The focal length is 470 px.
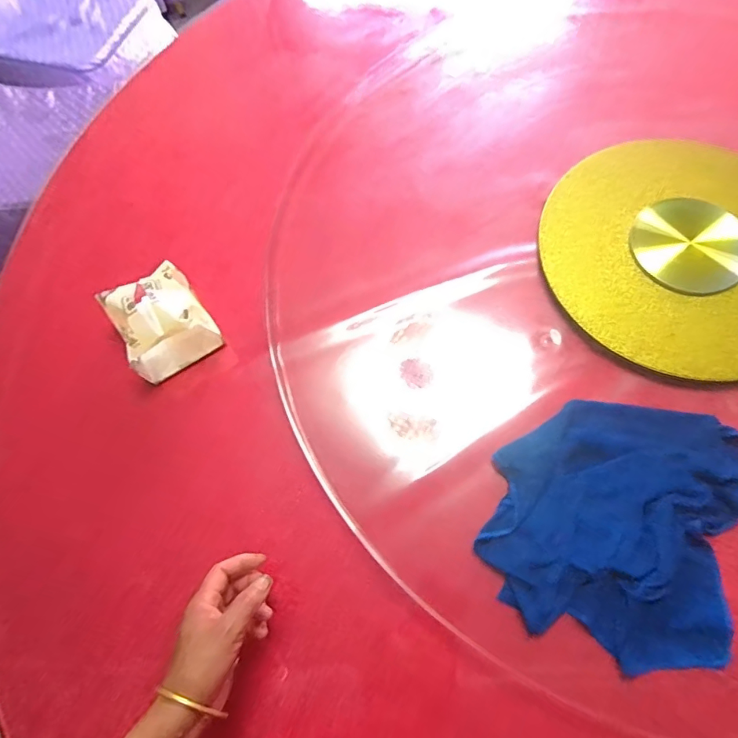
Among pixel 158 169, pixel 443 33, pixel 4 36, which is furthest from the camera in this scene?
pixel 4 36

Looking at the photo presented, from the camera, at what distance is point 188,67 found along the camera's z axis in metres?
0.81

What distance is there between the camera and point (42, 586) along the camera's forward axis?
528 mm

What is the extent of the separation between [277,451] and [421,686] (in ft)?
0.95

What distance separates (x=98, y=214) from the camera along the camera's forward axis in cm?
73.1

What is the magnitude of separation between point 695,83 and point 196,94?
0.79 metres

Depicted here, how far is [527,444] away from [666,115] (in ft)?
1.91

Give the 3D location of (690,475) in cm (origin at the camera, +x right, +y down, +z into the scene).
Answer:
(33.8, 11.2, 45.4)

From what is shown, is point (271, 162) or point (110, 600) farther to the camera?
point (271, 162)

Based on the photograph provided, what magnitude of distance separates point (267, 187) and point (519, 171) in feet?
1.18

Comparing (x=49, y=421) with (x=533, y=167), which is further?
(x=533, y=167)

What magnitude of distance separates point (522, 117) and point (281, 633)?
753 mm

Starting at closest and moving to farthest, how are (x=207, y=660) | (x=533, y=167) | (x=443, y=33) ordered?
(x=207, y=660) → (x=533, y=167) → (x=443, y=33)

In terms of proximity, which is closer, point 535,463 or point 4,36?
point 535,463

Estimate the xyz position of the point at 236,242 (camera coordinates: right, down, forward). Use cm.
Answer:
(-17.7, -17.1, 68.1)

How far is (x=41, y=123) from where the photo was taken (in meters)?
1.36

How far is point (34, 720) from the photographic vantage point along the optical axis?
0.46 metres

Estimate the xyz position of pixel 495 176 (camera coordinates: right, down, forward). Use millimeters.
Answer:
(187, -276, 682)

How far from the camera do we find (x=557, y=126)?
2.262 ft

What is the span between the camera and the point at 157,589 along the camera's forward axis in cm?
51.8

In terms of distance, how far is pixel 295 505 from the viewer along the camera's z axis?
0.53m

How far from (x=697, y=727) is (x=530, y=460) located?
0.28 m

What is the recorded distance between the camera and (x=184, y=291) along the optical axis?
0.61 m
